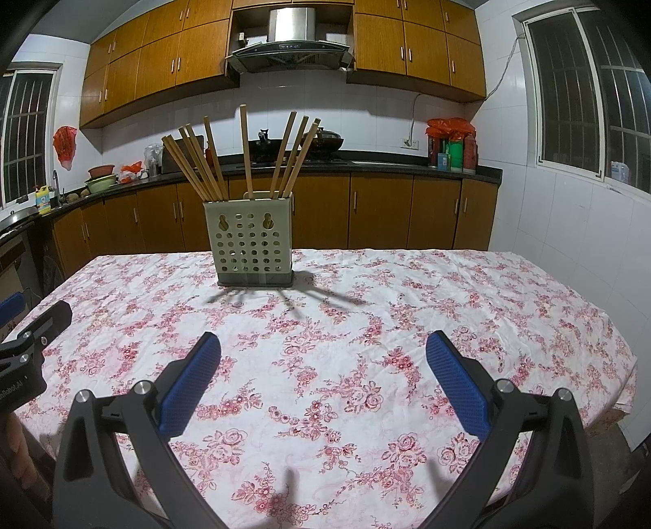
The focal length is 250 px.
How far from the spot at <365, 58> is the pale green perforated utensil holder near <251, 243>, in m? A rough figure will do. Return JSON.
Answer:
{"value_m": 1.7}
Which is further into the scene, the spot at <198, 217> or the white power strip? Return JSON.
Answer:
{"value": null}
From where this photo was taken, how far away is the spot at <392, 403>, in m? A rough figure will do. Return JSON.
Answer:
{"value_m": 0.2}
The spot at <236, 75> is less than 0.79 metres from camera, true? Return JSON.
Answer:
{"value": false}
